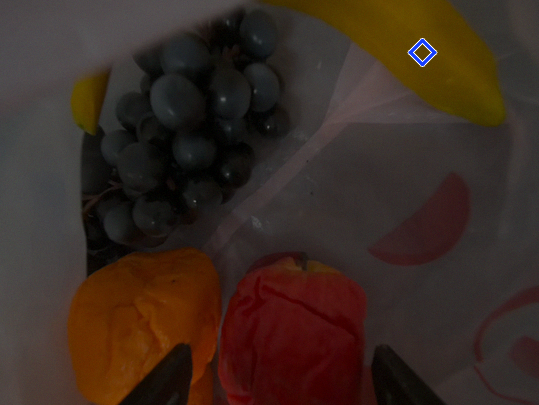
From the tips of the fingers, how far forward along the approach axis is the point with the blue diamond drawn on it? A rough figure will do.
2 inches
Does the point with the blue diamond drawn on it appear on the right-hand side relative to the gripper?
Yes
